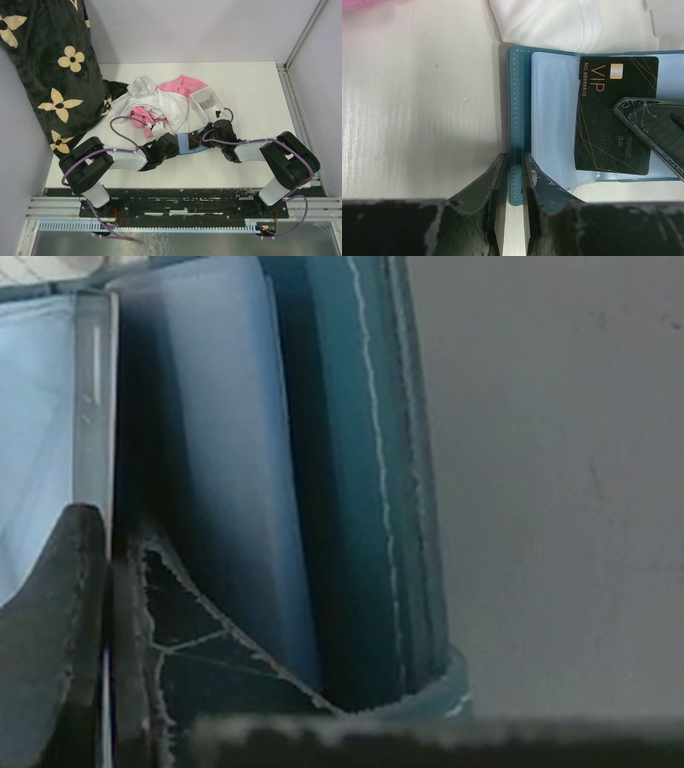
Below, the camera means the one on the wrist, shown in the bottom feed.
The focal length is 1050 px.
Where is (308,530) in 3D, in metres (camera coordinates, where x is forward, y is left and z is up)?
(0.132, 0.005, -0.002)

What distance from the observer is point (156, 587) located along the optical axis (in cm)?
10.7

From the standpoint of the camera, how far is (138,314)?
14.0 cm

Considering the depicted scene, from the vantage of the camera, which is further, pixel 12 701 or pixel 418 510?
pixel 418 510

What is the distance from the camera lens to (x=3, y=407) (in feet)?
0.54

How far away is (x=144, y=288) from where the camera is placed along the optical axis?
13.8cm

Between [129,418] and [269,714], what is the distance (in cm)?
7.4

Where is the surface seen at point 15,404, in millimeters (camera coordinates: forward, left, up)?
(162, 53, 17)

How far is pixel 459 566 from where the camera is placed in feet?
0.47

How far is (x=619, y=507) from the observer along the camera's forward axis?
0.13 meters

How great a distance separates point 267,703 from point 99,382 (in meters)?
0.08

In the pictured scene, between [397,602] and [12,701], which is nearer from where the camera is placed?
[12,701]

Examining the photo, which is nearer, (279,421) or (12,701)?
(12,701)

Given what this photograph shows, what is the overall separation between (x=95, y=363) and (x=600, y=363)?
0.219ft

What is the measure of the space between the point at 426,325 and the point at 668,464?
3.3 cm

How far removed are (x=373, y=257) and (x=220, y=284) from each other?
1.9 cm

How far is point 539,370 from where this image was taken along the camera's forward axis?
13.3 cm

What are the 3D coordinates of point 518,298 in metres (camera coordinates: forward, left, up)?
(0.133, -0.021, 0.026)

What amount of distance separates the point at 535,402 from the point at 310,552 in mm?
33

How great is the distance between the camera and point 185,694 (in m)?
0.08

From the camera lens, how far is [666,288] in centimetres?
12.4
